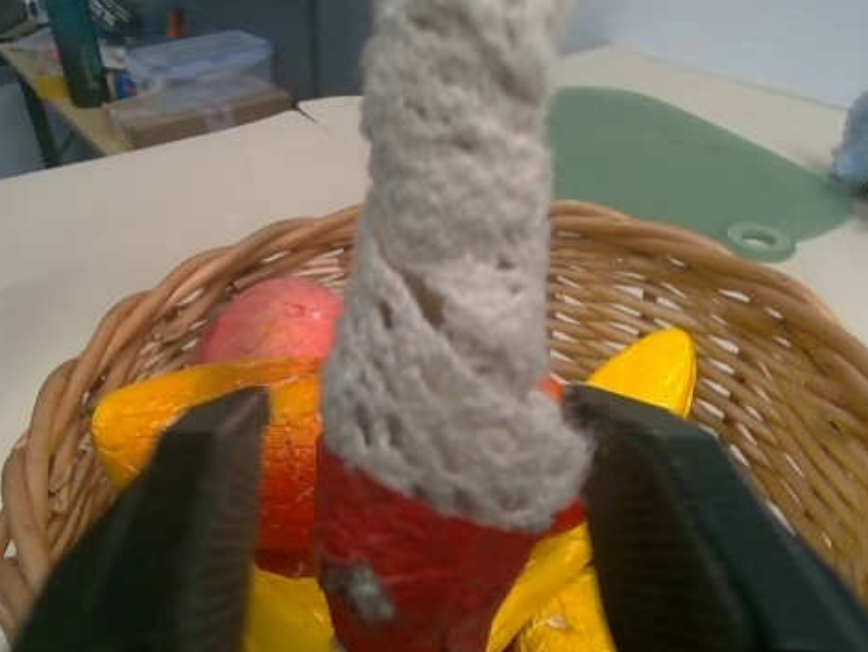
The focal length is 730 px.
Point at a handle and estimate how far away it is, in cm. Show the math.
Location: (457, 289)
Opposite edges: (327, 362), (547, 362)
Span in pixels = 547 − 327 = 220 px
Actual span ≈ 1.9 cm
Depth = focal length × actual span / span in pixels = 730 × 1.9 / 220 = 6.3 cm
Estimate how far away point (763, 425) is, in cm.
20.2
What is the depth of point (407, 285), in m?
0.062
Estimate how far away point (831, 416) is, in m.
0.168
